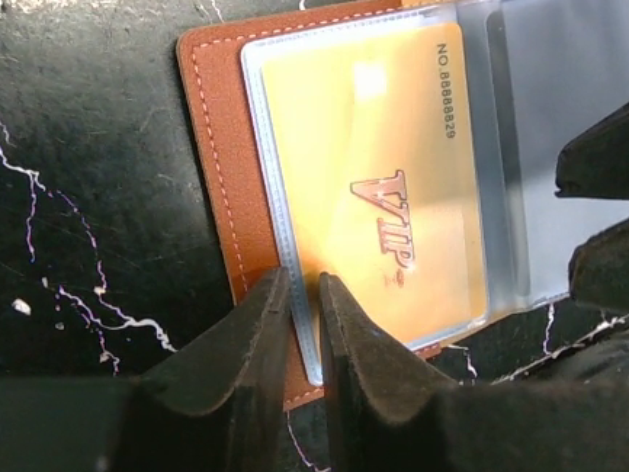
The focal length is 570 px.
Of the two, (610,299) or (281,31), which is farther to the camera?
(281,31)

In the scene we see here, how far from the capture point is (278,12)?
139mm

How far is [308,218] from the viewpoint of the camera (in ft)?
0.48

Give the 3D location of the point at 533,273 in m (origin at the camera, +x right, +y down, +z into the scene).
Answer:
(0.068, 0.012, 0.177)

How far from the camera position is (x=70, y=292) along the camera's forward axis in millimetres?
134

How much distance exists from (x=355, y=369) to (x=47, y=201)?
3.32 inches

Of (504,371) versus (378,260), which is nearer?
(378,260)

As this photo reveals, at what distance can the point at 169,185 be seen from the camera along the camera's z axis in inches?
5.43

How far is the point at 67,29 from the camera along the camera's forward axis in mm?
121

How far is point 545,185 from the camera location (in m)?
0.17

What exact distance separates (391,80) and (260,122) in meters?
0.04

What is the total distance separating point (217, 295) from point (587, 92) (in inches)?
4.82

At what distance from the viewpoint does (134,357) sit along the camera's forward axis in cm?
14.4

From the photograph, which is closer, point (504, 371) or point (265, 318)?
point (265, 318)

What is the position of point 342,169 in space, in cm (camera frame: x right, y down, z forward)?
(0.7, -1.7, 14.5)

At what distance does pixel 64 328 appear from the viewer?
0.14 metres

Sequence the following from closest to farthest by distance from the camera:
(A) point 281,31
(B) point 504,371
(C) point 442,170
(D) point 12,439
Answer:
(D) point 12,439 → (A) point 281,31 → (C) point 442,170 → (B) point 504,371

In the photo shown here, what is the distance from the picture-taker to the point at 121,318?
0.14 metres

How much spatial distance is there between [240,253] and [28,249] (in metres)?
0.05

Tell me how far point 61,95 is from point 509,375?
166mm

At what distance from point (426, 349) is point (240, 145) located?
0.276ft

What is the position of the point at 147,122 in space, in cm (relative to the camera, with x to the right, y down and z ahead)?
(-3.9, -2.7, 13.3)

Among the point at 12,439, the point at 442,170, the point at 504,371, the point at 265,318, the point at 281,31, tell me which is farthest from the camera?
the point at 504,371
